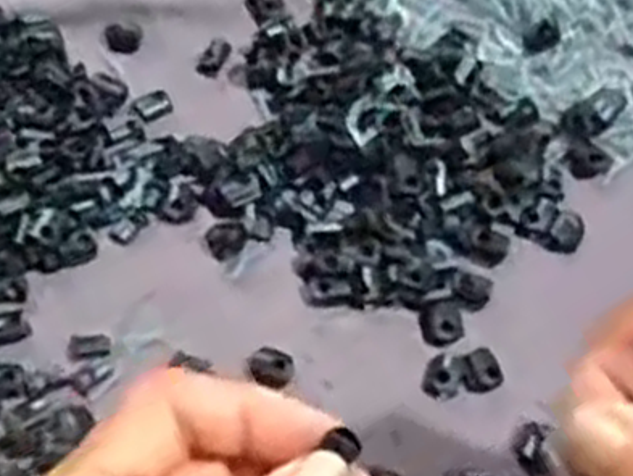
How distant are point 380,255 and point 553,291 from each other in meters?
0.067

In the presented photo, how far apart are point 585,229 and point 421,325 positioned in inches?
3.05

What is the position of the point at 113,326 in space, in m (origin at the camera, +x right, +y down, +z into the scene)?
(-0.075, 0.033, 0.441)

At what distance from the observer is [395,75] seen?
48.0cm

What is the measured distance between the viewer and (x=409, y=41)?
1.626ft

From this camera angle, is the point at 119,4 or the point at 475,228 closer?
the point at 475,228

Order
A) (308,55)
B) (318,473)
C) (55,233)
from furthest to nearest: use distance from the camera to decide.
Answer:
(308,55)
(55,233)
(318,473)

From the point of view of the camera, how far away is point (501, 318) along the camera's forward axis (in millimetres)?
440

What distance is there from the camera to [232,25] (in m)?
0.502

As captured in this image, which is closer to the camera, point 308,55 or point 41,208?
point 41,208

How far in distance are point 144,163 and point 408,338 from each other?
0.400 feet

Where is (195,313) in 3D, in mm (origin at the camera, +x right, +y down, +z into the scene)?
(-45, 28, 441)

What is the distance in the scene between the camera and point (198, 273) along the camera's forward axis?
0.450 m

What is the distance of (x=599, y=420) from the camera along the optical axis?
0.283 metres

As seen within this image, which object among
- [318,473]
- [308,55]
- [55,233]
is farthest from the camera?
[308,55]

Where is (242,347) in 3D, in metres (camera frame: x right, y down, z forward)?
(-0.027, 0.040, 0.436)

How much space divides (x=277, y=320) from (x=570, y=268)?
113 mm

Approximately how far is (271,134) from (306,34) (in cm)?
5.7

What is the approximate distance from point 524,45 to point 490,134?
0.165 feet

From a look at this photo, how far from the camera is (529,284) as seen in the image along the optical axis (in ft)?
1.472

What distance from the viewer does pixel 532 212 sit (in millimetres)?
459

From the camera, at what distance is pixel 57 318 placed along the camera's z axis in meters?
0.442
